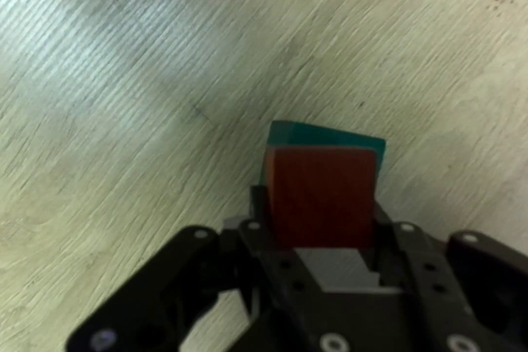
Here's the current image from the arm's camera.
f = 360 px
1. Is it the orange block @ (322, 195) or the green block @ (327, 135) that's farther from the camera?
the green block
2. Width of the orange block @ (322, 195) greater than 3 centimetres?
yes
